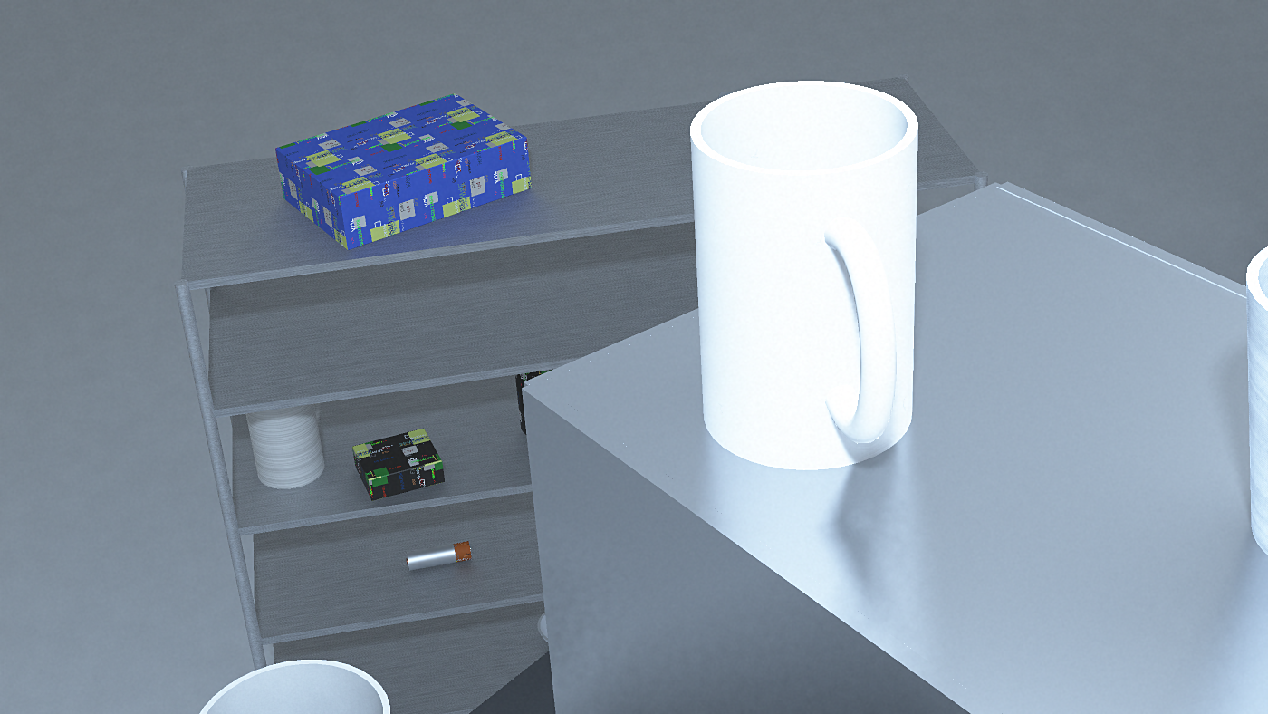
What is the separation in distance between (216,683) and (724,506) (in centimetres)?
196.5

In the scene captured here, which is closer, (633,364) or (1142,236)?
(633,364)

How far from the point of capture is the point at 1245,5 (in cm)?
417.5

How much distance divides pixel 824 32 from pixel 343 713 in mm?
3490

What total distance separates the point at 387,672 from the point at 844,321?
1.70 m

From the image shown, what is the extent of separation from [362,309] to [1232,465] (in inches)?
60.19

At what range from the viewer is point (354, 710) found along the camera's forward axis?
33.44 inches

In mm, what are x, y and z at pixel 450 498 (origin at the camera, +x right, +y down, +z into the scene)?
(-190, 147, 1971)

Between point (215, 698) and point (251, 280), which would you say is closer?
point (215, 698)

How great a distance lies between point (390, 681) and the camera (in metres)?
2.17

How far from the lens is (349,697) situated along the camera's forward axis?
33.40 inches

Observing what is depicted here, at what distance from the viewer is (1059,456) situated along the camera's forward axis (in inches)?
22.90

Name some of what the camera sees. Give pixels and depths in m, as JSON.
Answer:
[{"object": "mug", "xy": [802, 270], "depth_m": 0.547}]

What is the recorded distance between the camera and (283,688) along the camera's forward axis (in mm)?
851

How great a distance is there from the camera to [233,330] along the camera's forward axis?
78.84 inches

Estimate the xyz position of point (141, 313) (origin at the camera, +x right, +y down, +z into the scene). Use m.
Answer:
(-0.846, -0.074, 3.264)

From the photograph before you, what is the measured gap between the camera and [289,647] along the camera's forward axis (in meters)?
2.23

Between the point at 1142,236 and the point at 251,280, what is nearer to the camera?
the point at 251,280
